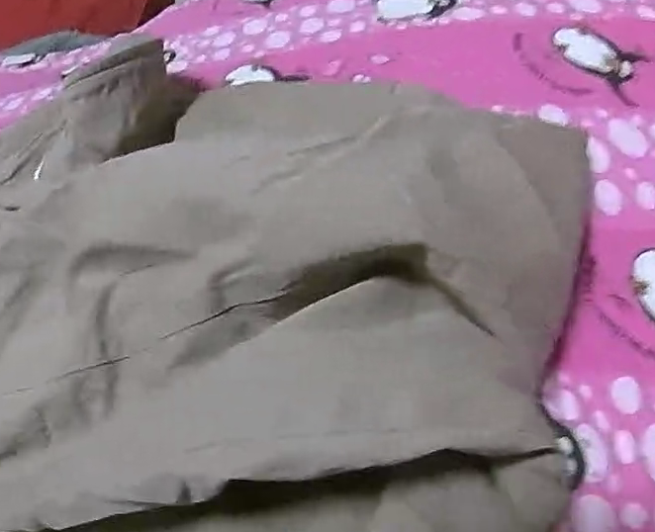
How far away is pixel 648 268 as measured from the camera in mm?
236

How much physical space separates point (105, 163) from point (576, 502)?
0.235 metres

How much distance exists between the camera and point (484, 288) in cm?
20.6

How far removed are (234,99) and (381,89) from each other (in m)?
0.082

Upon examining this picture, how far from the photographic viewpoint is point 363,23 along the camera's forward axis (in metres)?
0.350

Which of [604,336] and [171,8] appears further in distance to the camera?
[171,8]

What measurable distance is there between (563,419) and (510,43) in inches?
7.90

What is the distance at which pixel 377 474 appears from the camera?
19.7 cm

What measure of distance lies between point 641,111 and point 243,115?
198mm

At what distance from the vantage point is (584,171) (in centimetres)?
24.3

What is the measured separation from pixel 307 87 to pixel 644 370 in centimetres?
19.3

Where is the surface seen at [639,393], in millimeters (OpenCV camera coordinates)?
(124, 40, 211)

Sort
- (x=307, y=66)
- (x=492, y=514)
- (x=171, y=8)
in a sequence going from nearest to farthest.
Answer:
(x=492, y=514) → (x=307, y=66) → (x=171, y=8)

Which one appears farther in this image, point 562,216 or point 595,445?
point 562,216

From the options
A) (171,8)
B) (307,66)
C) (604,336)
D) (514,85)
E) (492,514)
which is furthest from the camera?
(171,8)

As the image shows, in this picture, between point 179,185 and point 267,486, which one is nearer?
point 267,486

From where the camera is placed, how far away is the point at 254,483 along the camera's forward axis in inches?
8.08

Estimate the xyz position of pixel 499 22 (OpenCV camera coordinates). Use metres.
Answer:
(0.103, -0.141, 0.320)

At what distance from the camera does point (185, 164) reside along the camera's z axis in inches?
9.42

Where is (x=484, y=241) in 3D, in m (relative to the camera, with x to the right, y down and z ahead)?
(0.056, -0.010, 0.212)

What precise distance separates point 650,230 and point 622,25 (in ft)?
0.449

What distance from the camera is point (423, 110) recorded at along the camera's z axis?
247mm

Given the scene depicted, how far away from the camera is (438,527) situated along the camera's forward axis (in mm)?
184
